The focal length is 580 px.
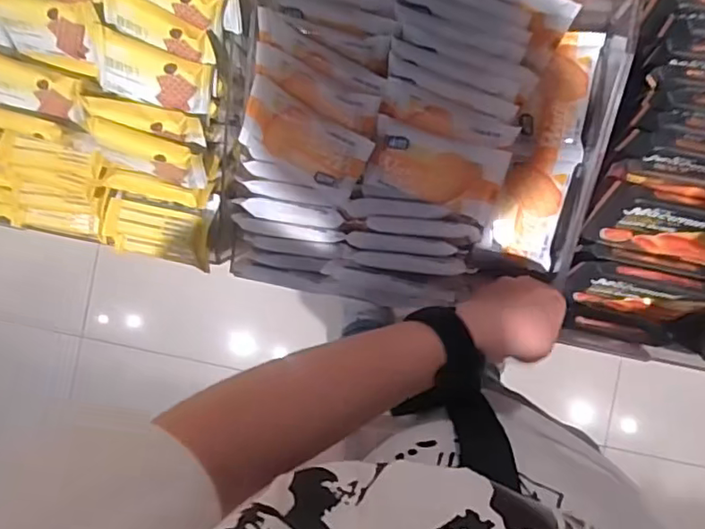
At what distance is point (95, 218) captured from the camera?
0.544 m

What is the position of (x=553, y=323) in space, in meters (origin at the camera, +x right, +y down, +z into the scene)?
(0.146, 0.043, 0.423)

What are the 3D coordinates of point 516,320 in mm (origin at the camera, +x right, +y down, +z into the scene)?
(111, 38, 396)

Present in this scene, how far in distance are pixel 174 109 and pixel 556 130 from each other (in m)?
0.317

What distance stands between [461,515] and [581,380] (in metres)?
1.162

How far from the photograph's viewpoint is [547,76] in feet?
1.613

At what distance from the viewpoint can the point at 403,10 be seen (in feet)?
1.504

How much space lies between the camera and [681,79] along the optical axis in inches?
17.06

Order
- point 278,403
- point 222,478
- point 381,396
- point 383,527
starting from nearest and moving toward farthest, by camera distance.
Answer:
1. point 383,527
2. point 222,478
3. point 278,403
4. point 381,396

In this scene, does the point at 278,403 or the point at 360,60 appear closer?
the point at 278,403

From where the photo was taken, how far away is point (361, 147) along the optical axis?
46.8 cm

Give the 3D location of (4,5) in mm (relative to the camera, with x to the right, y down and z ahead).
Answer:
(-281, -209, 471)

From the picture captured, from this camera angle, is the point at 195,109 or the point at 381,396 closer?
the point at 381,396

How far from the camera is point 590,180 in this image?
48.4 centimetres

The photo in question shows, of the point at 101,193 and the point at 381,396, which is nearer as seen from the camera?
the point at 381,396

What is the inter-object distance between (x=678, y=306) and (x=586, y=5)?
0.908ft

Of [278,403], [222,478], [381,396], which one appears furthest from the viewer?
[381,396]

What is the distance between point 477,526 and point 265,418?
12.6 cm

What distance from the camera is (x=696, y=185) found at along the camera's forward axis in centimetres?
43.2

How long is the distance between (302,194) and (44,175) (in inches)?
9.13

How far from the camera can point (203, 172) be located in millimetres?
501

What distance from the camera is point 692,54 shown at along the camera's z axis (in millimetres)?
428

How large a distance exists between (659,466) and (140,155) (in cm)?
123.5
